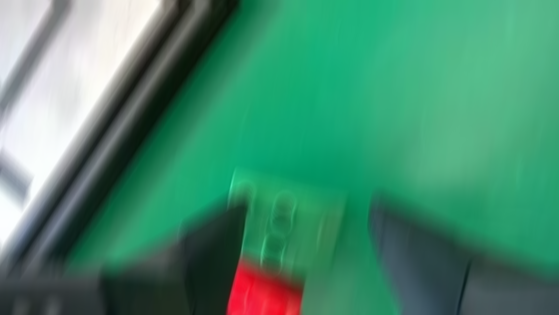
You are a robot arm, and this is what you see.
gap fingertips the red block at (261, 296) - 4 cm
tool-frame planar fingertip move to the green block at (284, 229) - 1 cm left; 1 cm down
